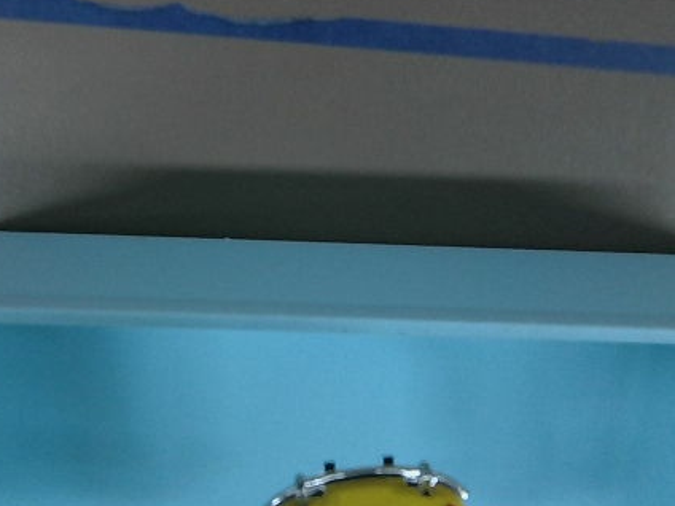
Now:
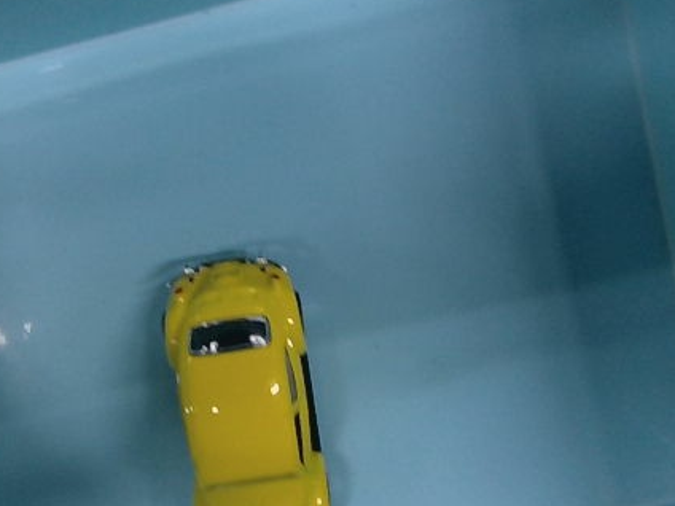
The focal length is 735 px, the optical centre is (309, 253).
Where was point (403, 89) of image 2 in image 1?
[530, 363]
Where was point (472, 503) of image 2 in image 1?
out of view
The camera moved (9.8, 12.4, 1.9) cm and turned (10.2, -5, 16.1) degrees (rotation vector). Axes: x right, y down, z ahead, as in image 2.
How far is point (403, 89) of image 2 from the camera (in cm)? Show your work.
Same point in image 1: (530, 363)
Lens distortion: small
Corrected for the turn = (530, 363) rotated by (-10.2, 5, -16.1) degrees = (654, 425)
Disparity in y = 425 - 89 = 336 px
Pixels from centre = 425 - 253 = 172 px
Depth = (focal length * move down - pixels from centre * move ahead) / disparity = (735 * 12.4 - 172 * 1.9) / 336 = (9114 - 326.8) / 336 = 8787.2 / 336 = 26.2 cm
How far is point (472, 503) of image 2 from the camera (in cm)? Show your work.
Same point in image 1: out of view, so can't triangulate
Depth ≈ 27.4 cm
